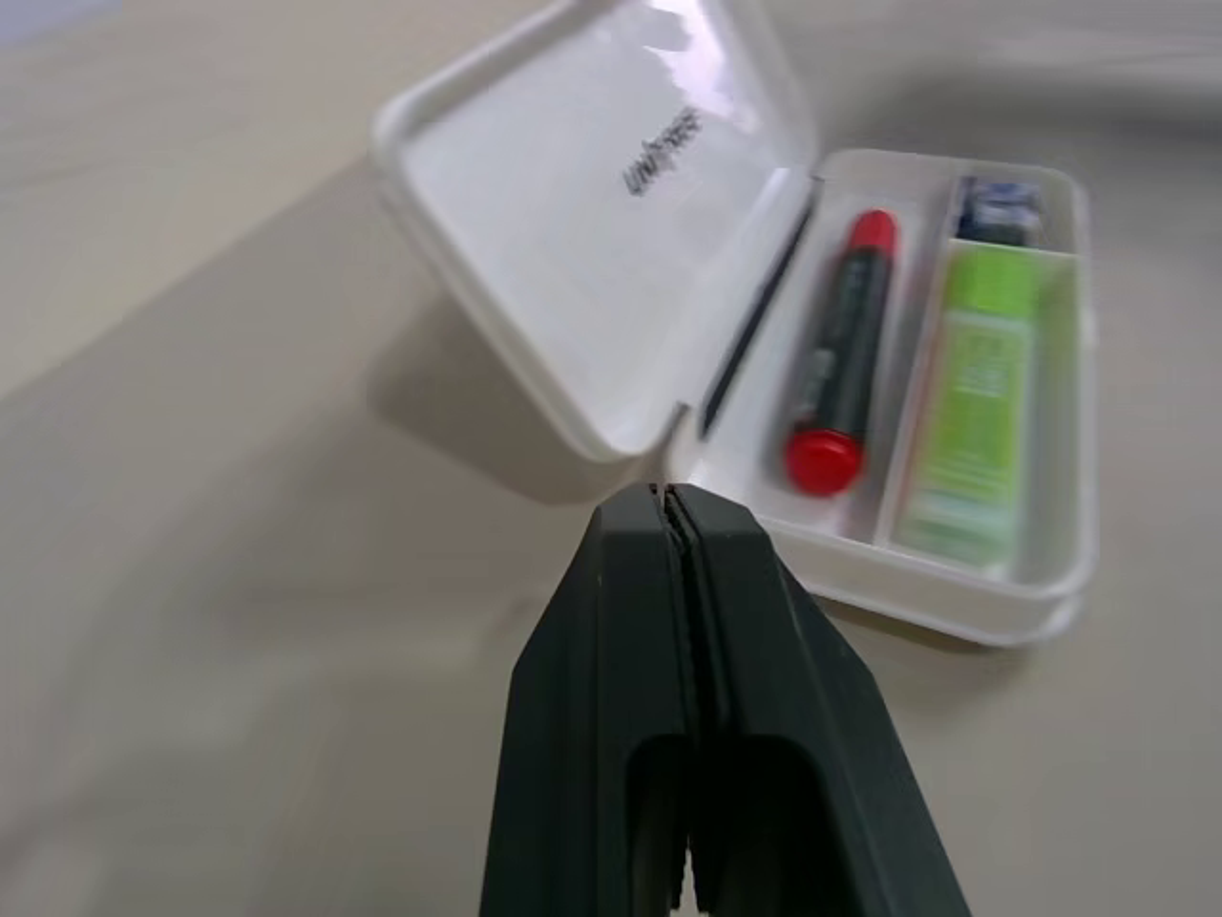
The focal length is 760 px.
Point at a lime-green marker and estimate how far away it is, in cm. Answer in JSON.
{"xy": [961, 514], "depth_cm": 16.2}
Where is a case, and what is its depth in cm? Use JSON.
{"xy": [613, 182], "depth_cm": 18.3}
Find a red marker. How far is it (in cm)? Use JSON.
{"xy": [825, 449], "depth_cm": 17.4}
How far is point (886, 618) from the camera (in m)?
0.163
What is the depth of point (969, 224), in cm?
24.1
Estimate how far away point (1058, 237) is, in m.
0.241
